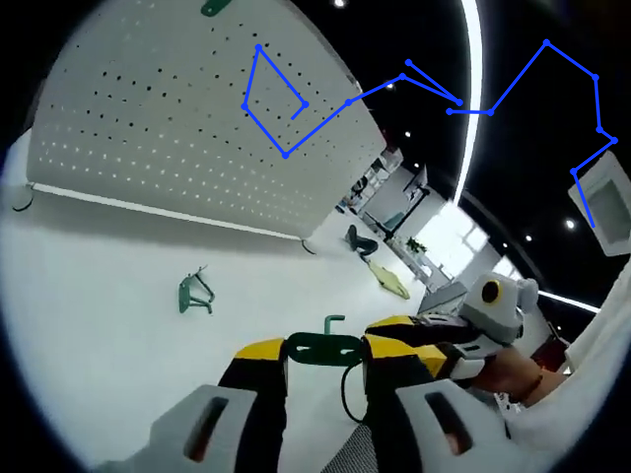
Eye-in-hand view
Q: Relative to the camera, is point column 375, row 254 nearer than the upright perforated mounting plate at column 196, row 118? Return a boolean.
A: False
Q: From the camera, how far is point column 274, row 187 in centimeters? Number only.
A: 40
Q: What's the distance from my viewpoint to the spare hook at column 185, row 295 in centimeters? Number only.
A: 20
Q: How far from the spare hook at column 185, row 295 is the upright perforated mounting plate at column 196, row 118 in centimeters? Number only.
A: 23
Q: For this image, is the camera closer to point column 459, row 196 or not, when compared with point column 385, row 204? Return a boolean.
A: True
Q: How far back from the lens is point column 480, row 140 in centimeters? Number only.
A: 233
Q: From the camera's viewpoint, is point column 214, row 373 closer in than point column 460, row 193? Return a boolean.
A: True
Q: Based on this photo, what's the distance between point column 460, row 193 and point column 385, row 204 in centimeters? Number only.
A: 202
